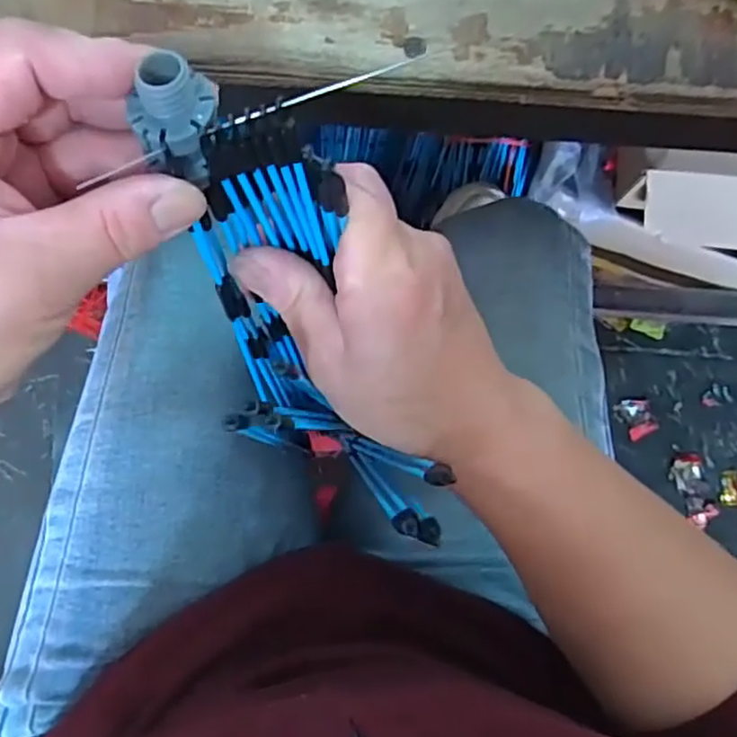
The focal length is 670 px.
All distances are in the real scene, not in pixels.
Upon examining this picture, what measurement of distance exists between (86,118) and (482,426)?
0.519 ft

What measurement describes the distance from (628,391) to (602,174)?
0.386 meters

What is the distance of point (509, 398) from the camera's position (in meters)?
0.250

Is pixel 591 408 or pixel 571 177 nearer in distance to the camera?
pixel 591 408

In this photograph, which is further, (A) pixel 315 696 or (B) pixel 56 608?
(B) pixel 56 608

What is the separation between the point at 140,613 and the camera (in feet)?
1.111

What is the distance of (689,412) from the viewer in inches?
43.42

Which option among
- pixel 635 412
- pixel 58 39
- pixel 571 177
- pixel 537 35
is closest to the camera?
pixel 58 39

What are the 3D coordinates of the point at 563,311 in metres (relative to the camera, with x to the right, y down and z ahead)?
(0.111, -0.033, 0.413)

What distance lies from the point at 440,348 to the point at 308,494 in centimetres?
21.8

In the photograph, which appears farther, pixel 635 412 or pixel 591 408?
pixel 635 412

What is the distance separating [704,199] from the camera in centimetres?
85.5

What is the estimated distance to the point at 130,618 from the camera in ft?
1.107

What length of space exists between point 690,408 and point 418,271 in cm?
101.2

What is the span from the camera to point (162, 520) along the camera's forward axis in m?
0.348

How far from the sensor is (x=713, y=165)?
0.741 m

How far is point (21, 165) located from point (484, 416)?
16.6 cm

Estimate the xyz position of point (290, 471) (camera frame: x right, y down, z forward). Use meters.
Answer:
(-0.049, 0.062, 0.396)

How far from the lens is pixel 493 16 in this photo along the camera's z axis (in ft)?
0.861

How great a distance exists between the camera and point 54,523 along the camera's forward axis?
360 mm

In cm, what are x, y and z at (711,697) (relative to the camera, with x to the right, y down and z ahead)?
(12.0, 11.7, 25.6)

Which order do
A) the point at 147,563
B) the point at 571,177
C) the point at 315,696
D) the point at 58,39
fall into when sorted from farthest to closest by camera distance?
the point at 571,177 > the point at 147,563 > the point at 315,696 > the point at 58,39

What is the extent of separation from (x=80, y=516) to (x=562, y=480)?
25.1 centimetres
